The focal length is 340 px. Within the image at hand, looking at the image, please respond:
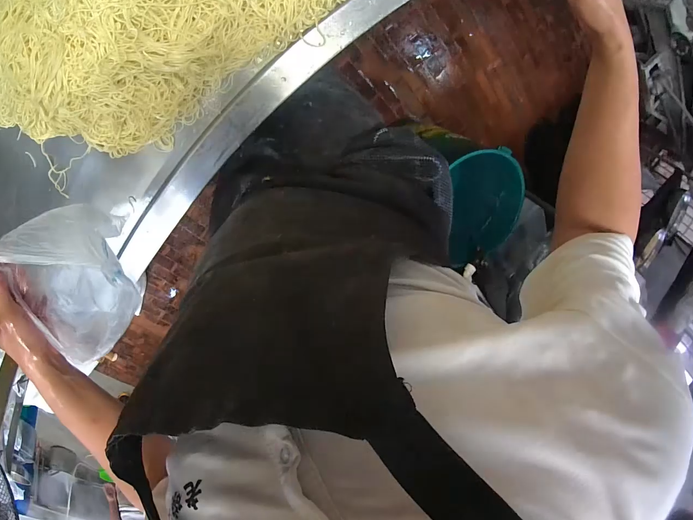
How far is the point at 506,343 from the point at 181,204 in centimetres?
47.1

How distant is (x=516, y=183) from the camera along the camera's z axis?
102.3 centimetres

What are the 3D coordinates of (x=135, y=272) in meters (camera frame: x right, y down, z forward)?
(-0.356, 0.017, 0.487)

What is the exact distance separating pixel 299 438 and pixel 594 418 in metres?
0.16

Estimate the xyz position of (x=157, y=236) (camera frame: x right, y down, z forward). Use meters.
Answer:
(-0.301, -0.041, 0.475)

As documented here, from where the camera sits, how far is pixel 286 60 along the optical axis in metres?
0.40

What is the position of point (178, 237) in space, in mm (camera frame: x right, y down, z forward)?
(-263, -38, 479)

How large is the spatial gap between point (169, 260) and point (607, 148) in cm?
60.9

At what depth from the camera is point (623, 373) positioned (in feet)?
0.42

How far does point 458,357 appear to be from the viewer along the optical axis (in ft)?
0.53

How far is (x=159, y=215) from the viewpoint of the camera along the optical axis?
463 mm

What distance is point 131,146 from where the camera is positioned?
40.4cm

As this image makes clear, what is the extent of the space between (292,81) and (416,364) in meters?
0.40

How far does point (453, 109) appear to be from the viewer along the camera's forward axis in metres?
1.37

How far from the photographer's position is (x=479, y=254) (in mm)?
1190

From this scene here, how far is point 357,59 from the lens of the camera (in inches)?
45.17
